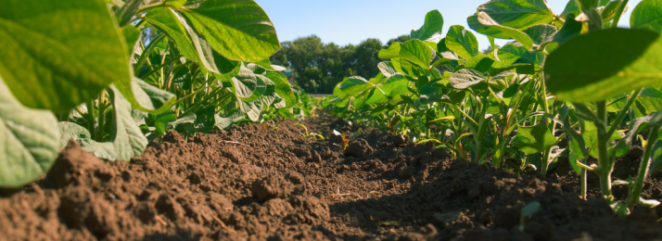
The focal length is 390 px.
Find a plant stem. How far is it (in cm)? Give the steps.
Position in the image: (604, 151)
Edge pixels: (601, 101), (605, 197)
Size in the image = sqrt((605 - 601)^2 + (197 - 101)^2) = 96 px
True size: about 10.9 cm
Depth = focal length * true size / size in the image = 390 * 10.9 / 96 = 44.3 cm
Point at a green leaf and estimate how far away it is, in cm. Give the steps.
Position in the image: (125, 129)
Edge pixels: (114, 86), (132, 157)
Size in the image = sqrt((132 - 114)^2 + (157 - 86)^2) = 73 px
True size: about 8.1 cm
Depth = focal length * true size / size in the image = 390 * 8.1 / 73 = 43.3 cm
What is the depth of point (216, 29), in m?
0.52
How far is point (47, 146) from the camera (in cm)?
30.6
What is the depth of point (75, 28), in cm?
29.5
